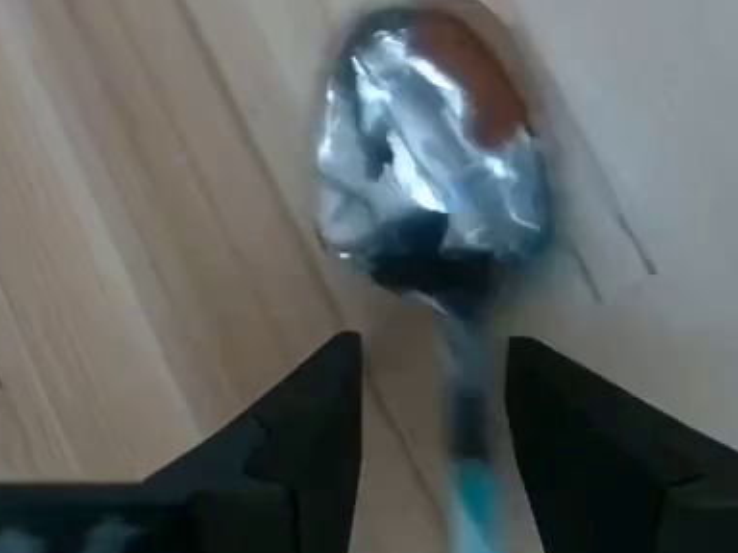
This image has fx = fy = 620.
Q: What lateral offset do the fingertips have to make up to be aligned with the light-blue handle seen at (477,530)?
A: 0.006 m right
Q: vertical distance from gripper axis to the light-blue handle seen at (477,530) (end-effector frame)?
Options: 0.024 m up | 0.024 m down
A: 0.024 m down
